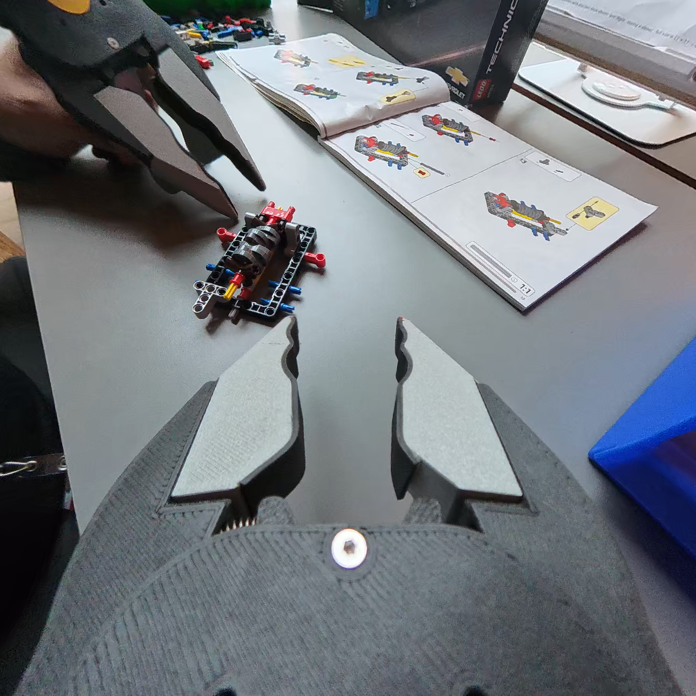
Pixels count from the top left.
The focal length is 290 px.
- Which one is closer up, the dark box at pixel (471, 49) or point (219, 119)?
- Point (219, 119)
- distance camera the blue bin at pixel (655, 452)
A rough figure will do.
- Around 118 millimeters
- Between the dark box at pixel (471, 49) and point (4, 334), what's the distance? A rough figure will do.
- Around 585 millimeters
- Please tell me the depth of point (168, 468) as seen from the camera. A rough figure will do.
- Around 67 millimeters
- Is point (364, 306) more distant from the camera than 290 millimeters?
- No
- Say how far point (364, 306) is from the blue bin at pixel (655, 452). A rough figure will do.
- Around 162 millimeters
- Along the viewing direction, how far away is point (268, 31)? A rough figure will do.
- Around 445 millimeters
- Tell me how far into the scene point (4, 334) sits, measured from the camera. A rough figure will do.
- Around 293 millimeters
